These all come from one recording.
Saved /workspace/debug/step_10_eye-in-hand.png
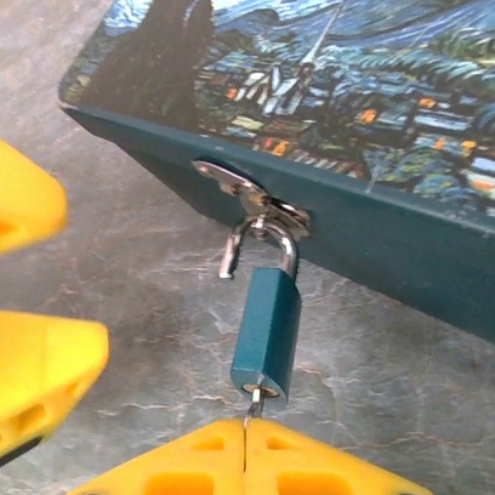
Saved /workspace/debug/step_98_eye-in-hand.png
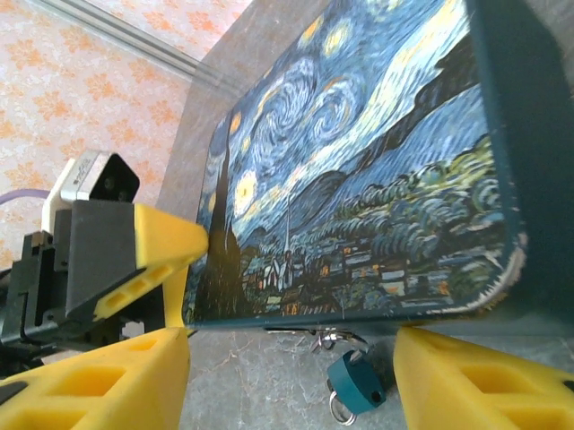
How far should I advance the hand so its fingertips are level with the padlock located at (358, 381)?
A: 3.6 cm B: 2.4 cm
A
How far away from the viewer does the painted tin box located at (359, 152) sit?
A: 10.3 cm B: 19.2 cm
A
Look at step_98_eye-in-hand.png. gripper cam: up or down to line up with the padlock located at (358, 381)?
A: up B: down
B
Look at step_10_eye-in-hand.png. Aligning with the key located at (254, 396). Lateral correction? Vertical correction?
Right 0.1 cm / up 0.1 cm.
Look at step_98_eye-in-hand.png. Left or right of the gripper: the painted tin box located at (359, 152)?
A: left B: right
B
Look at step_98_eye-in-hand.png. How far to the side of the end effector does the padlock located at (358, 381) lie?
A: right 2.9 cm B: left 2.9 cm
A
